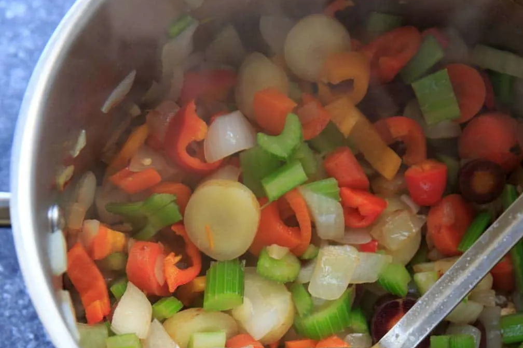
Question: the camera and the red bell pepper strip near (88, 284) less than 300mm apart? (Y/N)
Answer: N.

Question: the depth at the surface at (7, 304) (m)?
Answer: 0.410m.

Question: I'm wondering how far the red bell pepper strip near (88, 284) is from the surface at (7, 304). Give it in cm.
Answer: 6.1cm.

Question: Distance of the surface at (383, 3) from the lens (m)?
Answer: 0.403m.

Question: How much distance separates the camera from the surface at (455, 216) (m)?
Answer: 0.415m.

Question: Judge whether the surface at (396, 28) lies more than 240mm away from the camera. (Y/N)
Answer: Y.

